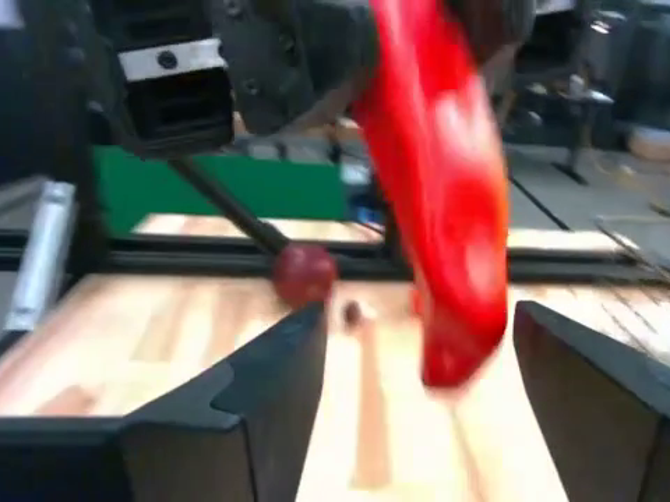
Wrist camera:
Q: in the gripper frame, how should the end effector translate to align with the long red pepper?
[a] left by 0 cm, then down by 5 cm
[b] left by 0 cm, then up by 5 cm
[b] left by 0 cm, then up by 5 cm
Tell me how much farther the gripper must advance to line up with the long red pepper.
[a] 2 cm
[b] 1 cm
[b] 1 cm
